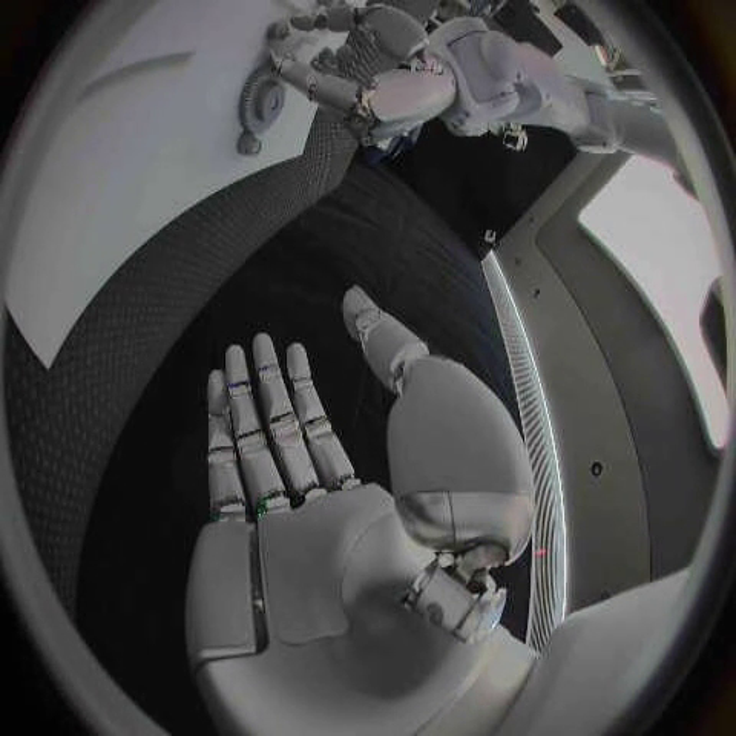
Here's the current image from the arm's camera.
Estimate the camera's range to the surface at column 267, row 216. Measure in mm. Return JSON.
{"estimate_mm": 298}
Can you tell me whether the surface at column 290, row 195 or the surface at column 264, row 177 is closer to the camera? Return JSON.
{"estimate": "surface at column 264, row 177"}
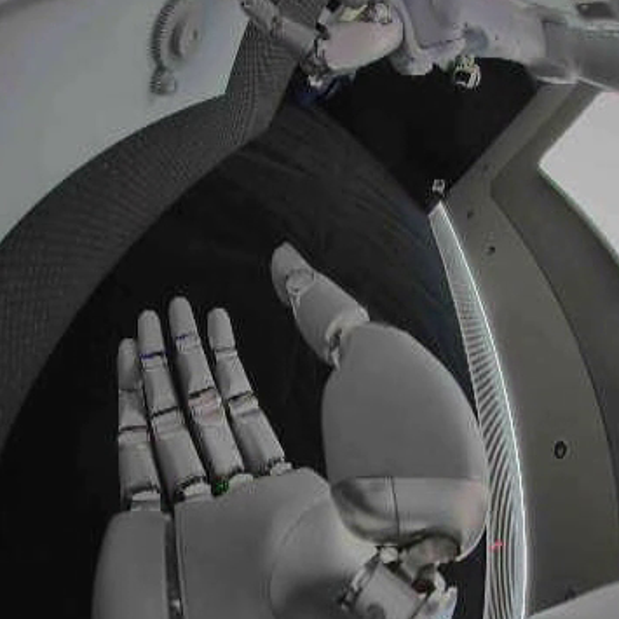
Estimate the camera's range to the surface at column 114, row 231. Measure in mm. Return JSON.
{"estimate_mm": 202}
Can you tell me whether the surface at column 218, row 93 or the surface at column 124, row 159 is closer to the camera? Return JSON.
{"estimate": "surface at column 124, row 159"}
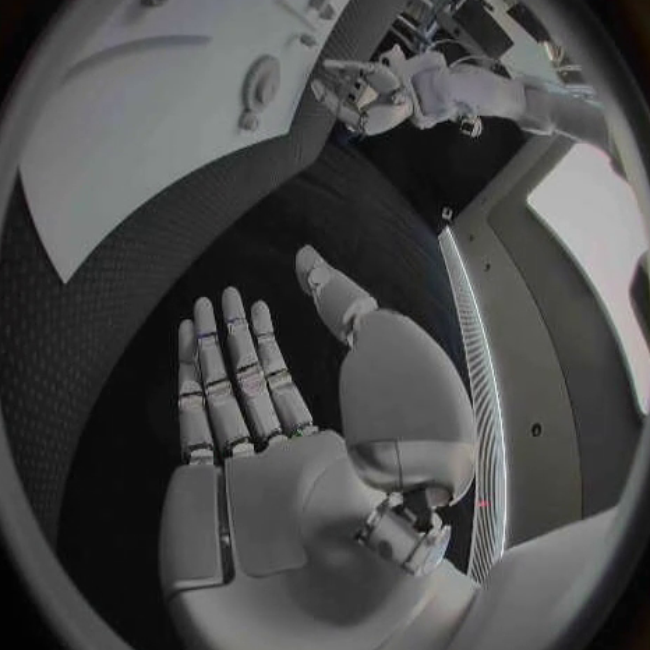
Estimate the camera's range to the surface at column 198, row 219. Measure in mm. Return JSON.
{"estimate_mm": 210}
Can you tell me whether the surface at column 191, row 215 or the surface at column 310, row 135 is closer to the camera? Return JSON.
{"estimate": "surface at column 191, row 215"}
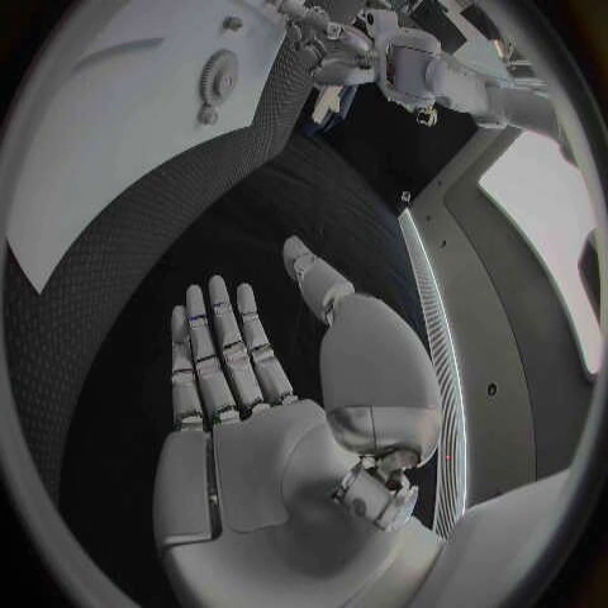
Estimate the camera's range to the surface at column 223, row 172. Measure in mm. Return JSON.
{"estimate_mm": 296}
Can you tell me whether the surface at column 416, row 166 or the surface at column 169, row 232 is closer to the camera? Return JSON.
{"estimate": "surface at column 169, row 232"}
